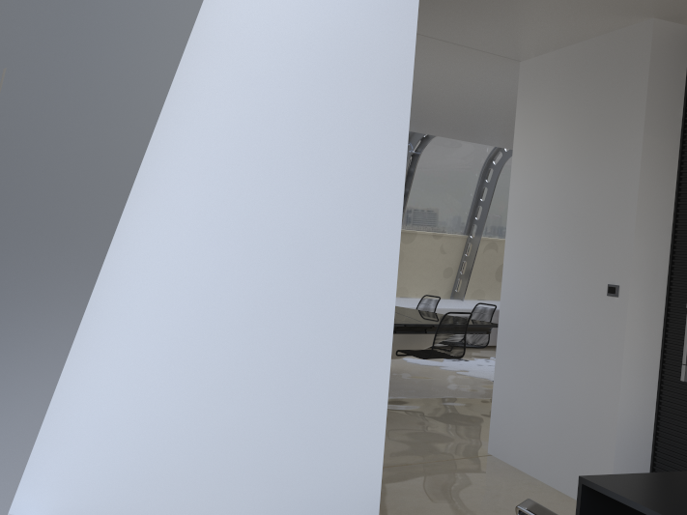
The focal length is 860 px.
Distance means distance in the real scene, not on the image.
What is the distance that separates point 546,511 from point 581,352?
331 cm

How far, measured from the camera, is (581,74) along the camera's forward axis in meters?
5.49

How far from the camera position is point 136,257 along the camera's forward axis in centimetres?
248

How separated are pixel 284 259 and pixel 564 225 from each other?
3356mm

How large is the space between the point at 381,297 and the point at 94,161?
193cm

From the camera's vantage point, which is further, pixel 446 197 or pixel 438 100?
pixel 446 197

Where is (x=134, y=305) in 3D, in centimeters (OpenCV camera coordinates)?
(-59, 14, 249)

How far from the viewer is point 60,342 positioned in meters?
0.83

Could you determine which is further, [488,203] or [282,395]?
[488,203]

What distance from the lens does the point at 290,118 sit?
2.61 metres

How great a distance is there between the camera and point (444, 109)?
28.4 ft

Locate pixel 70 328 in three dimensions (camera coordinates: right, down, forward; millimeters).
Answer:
(-261, 68, 838)

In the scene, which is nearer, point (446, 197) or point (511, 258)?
point (511, 258)

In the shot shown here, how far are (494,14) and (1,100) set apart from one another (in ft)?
15.2

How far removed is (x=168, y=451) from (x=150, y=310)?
419 millimetres

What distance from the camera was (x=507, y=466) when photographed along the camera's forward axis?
5.94 meters

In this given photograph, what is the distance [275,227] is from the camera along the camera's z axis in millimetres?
2606

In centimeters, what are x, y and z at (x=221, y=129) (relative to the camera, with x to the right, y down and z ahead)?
(-35, -37, 254)

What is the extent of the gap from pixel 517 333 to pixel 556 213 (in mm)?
934

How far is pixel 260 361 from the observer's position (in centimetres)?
261

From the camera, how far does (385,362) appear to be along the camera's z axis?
8.97 feet

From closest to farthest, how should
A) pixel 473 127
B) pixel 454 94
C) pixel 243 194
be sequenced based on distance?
pixel 243 194 → pixel 454 94 → pixel 473 127

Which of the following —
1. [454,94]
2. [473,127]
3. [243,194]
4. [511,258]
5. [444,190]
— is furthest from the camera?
[444,190]
